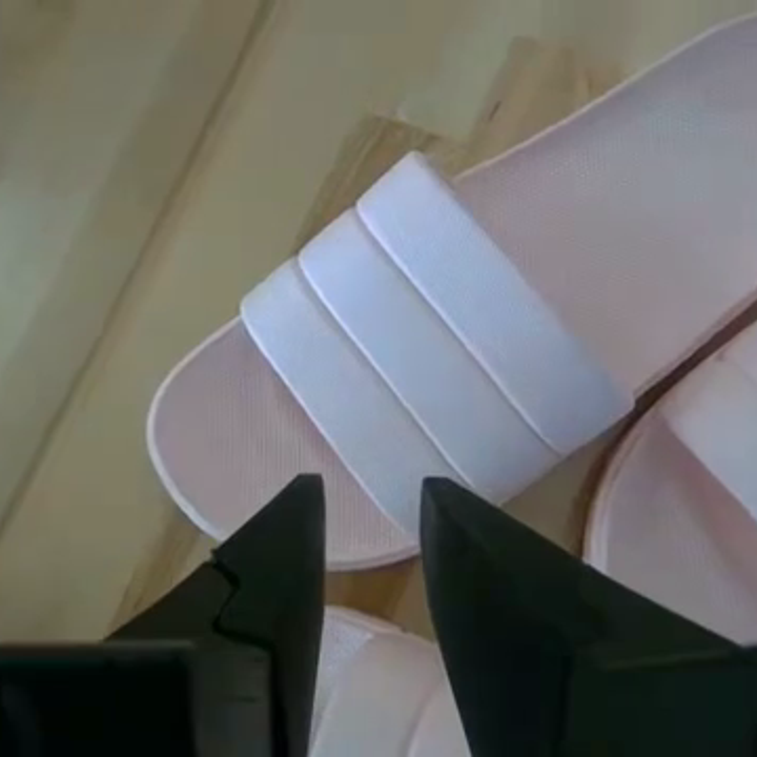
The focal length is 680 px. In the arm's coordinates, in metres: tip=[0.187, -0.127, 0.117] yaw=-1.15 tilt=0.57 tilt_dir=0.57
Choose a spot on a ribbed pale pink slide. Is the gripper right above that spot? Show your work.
Ribbed pale pink slide: pixel (446, 345)
Spot straight below the gripper: (377, 519)
Error right in the picture ≈ 0.020 m
Error up in the picture ≈ 0.044 m
Picture right, in the arm's axes = (cos(yaw), sin(yaw)) = (cos(-1.15), sin(-1.15)) = (0.408, -0.913)
Picture up, in the arm's axes = (-sin(yaw), cos(yaw)) = (0.913, 0.408)
Move = error right × picture right + error up × picture up = 0.020 × (0.408, -0.913) + 0.044 × (0.913, 0.408) = (0.048, 0.000) m
Target = tip + move = (0.187, -0.127) + (0.048, 0.000) = (0.235, -0.127) m
Length of the move = √(0.048² + 0.000²) = 0.048 m
Lined up (within 0.02 m)? 0.048 ≥ 0.02, so no
